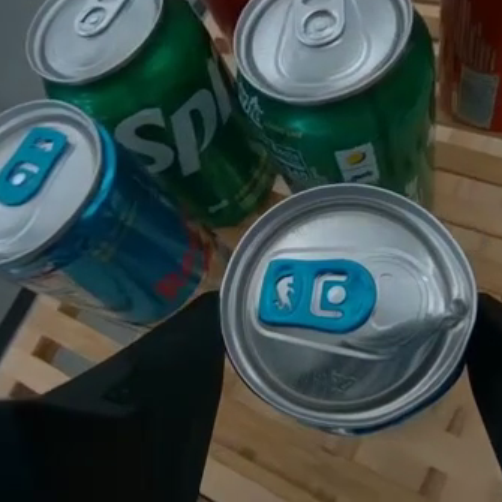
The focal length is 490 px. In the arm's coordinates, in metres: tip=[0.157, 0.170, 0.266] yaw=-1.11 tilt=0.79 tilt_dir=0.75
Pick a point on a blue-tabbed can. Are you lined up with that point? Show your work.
Blue-tabbed can: pixel (346, 304)
Going straight down, the gripper lands at: (356, 321)
Error right in the picture ≈ 0.002 m
Error up in the picture ≈ -0.001 m
Picture right, in the arm's axes = (cos(yaw), sin(yaw)) = (cos(-1.11), sin(-1.11)) = (0.445, -0.896)
Picture up, in the arm's axes = (-sin(yaw), cos(yaw)) = (0.896, 0.445)
Move = error right * picture right + error up * picture up = 0.002 * (0.445, -0.896) + (-0.001) * (0.896, 0.445) = (0.000, -0.002) m
New position = tip + move = (0.157, 0.170) + (0.000, -0.002) = (0.157, 0.168) m
Length of the move = sqrt(0.000^2 + (-0.002)^2) = 0.002 m
Lined up (within 0.02 m)? 0.002 < 0.02, so yes
